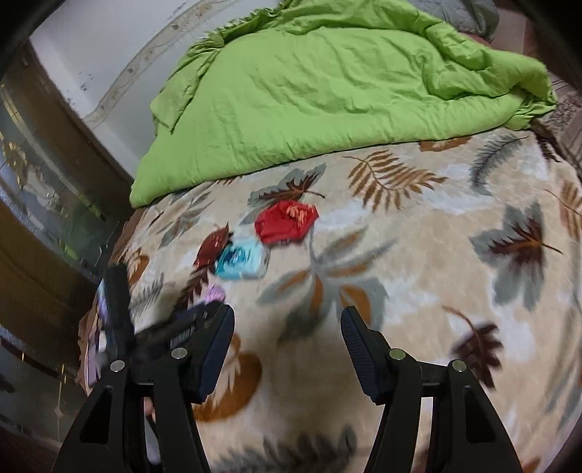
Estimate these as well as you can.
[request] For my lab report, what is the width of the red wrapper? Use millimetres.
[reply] roughly 83 millimeters
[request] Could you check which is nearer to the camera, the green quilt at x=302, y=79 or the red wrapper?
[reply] the red wrapper
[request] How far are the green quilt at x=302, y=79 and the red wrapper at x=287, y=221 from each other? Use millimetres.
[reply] roughly 347 millimeters
